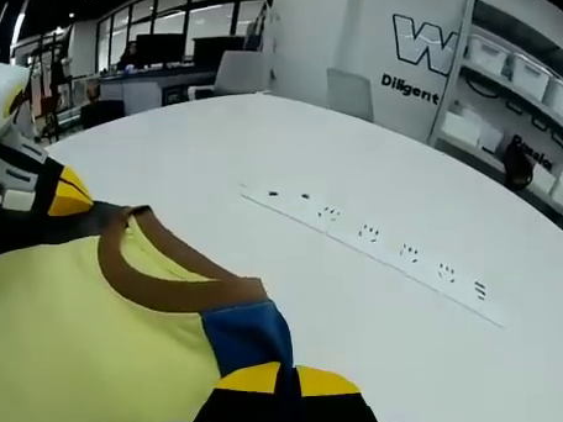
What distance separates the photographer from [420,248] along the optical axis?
0.225 meters

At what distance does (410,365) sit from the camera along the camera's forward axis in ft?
0.400

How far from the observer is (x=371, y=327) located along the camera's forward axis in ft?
0.476

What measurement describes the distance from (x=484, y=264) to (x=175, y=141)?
452mm

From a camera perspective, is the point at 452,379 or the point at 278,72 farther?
the point at 278,72

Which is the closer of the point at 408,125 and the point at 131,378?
the point at 131,378

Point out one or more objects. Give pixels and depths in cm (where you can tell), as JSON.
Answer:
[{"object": "shirt", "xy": [45, 357]}, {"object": "socket strip", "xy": [378, 239], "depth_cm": 22.5}, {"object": "table", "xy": [464, 357], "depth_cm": 12.6}]

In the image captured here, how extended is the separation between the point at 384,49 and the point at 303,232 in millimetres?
2391

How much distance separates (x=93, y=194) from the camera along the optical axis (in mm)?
230

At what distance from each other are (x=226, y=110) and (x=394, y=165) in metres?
0.404

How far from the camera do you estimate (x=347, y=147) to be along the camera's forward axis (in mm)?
455

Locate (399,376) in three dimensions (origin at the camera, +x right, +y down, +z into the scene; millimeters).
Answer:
(69, 93, 116)

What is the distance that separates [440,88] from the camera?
1768 millimetres

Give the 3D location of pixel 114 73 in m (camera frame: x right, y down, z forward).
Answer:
(-1.769, -1.562, 2.095)

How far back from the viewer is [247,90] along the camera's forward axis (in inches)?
75.24

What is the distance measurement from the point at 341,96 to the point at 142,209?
5.531 ft

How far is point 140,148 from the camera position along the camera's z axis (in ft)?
1.126

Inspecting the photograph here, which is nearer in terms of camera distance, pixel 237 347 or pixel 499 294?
pixel 237 347
